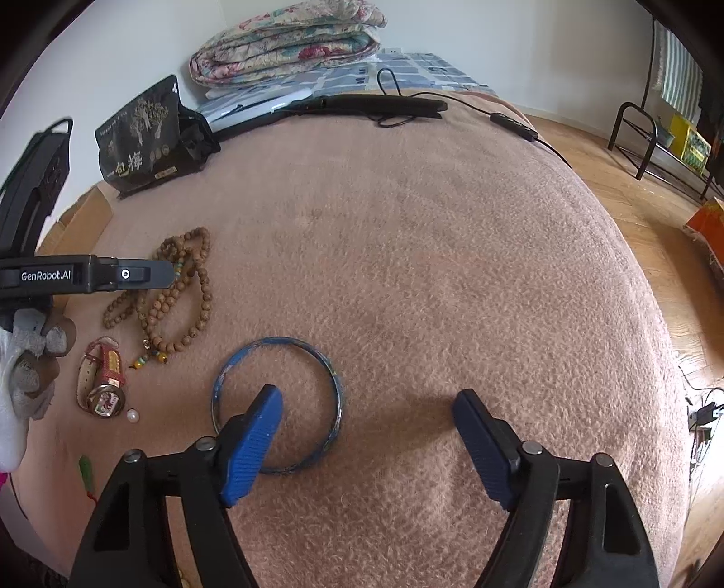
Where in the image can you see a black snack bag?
[140,139]

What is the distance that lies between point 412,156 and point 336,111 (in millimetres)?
180

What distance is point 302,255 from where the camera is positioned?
17.2cm

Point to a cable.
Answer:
(514, 126)

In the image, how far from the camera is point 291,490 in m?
0.103

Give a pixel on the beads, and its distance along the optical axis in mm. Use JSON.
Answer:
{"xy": [181, 294], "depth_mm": 169}

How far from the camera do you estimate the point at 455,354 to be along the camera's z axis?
128 mm

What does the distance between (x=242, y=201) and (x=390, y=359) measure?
0.194 m

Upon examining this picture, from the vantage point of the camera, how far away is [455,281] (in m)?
0.149

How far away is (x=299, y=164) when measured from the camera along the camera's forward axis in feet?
0.796

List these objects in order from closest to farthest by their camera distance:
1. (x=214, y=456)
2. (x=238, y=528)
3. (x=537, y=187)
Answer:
(x=214, y=456) < (x=238, y=528) < (x=537, y=187)

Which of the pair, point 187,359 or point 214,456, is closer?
point 214,456

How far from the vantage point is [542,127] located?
1.009m

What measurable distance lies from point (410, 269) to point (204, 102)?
125.2 centimetres

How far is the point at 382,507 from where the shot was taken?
9.6 cm

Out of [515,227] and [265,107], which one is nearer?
[515,227]

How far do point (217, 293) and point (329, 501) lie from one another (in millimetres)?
140

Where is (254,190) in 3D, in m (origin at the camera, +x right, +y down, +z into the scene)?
(-0.101, -0.115, 0.227)

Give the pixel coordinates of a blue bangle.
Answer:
(336,394)

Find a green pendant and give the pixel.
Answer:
[85,470]

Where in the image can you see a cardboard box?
(77, 217)

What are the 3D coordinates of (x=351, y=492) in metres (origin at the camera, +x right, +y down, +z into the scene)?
(-0.005, 0.076, 0.101)

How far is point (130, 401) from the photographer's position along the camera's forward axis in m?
0.131
